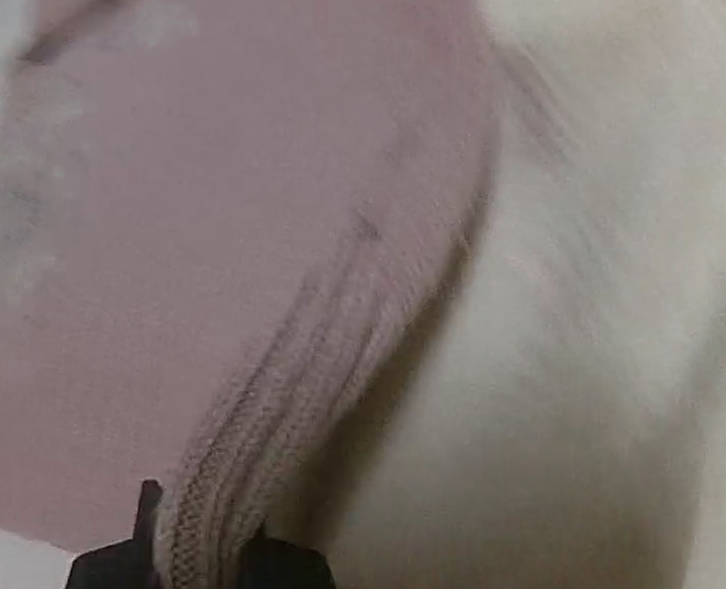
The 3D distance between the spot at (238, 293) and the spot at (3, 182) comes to 29.0 centimeters.
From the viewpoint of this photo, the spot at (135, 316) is 23.1 centimeters away.
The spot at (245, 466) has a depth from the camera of 10.9 centimeters.
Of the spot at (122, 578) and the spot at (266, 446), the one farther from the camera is the spot at (266, 446).
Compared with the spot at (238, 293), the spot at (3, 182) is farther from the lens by 18.3 centimeters.
